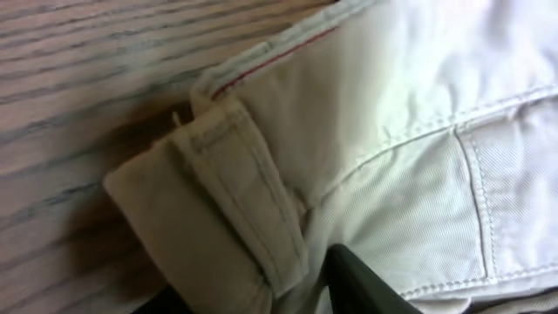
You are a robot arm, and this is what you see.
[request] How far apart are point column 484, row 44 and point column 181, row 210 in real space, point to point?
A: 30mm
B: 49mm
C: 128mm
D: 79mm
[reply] C
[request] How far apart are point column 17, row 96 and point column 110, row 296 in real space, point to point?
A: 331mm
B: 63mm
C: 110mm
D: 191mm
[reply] B
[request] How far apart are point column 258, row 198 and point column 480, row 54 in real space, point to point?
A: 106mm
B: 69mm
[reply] A
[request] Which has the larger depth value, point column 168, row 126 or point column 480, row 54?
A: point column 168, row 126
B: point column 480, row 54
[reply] B
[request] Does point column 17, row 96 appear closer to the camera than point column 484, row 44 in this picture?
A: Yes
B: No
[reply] A
